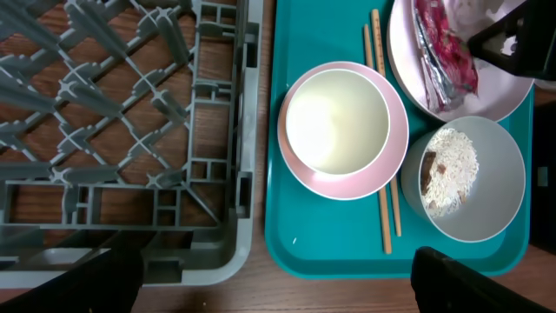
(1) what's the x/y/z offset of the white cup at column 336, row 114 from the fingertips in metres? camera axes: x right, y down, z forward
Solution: [0.054, -0.074, 0.167]
